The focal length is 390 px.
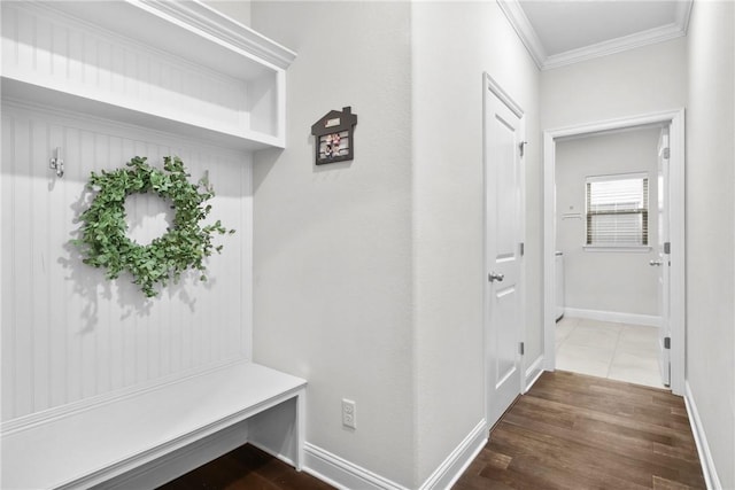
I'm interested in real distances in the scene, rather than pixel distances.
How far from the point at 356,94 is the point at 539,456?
203 cm

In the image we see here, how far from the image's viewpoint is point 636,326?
16.3 ft

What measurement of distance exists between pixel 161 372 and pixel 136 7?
1538 mm

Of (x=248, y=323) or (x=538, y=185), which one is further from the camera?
(x=538, y=185)

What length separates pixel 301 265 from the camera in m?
1.96

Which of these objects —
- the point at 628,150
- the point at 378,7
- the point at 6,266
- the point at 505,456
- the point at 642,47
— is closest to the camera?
the point at 6,266

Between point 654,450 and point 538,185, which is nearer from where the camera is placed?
point 654,450

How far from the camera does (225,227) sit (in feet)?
6.86

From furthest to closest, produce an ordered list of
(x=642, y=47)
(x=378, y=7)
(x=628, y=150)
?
1. (x=628, y=150)
2. (x=642, y=47)
3. (x=378, y=7)

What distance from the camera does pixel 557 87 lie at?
333 centimetres

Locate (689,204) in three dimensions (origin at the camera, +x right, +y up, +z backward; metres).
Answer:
(2.17, 0.27, -2.65)

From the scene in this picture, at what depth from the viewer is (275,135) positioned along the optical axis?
2.02 metres

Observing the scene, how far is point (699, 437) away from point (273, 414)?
230cm

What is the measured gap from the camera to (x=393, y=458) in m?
1.64

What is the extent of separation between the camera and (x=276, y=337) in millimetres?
2088

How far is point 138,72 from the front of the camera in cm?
174

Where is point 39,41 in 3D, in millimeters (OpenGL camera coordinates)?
(-1226, 760, -1466)

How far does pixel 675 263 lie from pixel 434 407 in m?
2.31

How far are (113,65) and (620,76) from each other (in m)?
3.43

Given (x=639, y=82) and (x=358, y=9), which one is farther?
(x=639, y=82)

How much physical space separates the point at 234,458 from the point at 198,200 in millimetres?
1349

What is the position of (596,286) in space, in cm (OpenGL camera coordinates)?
(317, -57, -543)

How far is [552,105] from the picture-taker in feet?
11.0
